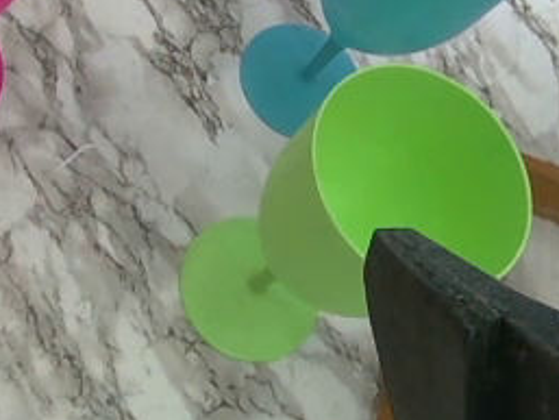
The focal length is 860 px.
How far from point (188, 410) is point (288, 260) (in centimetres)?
12.1

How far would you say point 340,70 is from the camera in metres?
0.50

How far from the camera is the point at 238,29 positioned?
1.609 ft

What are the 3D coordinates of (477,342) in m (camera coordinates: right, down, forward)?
(0.023, 0.015, 0.104)

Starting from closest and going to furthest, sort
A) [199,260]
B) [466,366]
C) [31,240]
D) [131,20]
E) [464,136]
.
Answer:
[466,366] → [464,136] → [31,240] → [199,260] → [131,20]

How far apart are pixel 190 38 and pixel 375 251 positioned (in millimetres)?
348

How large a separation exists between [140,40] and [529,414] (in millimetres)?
400

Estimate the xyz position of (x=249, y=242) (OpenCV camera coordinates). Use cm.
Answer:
(-1.7, 1.6, 44.6)

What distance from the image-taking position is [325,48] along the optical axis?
0.46 meters

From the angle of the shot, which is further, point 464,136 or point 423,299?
point 464,136

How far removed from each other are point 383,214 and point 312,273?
0.07 meters

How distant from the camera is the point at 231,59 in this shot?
0.48m

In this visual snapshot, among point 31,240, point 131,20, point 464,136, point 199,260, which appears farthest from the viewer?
point 131,20

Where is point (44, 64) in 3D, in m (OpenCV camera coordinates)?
(-0.123, -0.076, 0.436)

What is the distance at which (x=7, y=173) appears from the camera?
1.345 ft

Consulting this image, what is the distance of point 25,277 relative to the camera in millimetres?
398

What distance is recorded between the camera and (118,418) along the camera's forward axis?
0.40m

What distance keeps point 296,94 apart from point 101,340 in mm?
176

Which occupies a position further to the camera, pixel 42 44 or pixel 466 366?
pixel 42 44

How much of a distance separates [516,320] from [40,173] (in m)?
0.35

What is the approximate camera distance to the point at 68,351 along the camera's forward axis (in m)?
0.40

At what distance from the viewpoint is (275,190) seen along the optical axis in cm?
32.6
